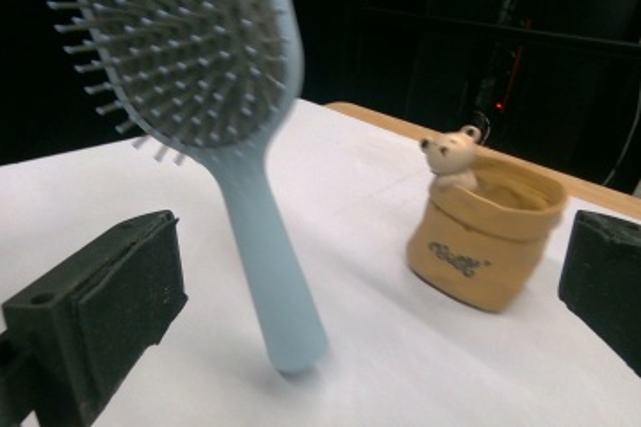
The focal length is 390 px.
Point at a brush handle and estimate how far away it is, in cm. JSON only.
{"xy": [283, 305], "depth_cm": 17.7}
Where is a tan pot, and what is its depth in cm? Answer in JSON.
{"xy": [476, 246], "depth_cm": 22.3}
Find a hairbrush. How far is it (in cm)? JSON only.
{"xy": [198, 57], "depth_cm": 13.4}
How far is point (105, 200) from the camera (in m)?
0.336
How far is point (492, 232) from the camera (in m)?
0.215
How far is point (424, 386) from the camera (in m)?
0.199
